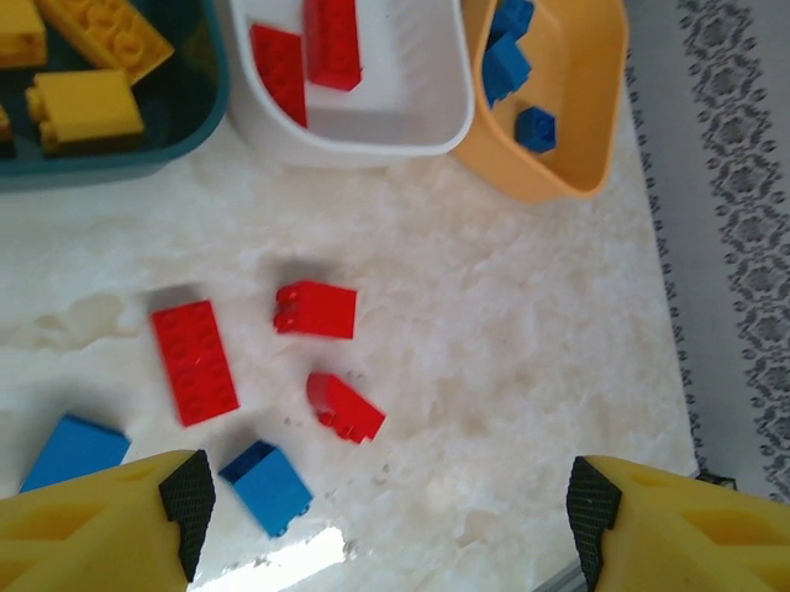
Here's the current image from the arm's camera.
<question>Ranked by vertical place in the image, with rank 1 nearest the top edge, which of the blue brick near (262,475) or the yellow brick near (87,114) has the lower-numbered rank?</question>
<answer>the yellow brick</answer>
<question>Suppose a hand passes sideways just in front of the lens, blocking the yellow brick near (87,114) later than the blue brick near (262,475). From which side, left or right, did it enter?</question>
<answer>right</answer>
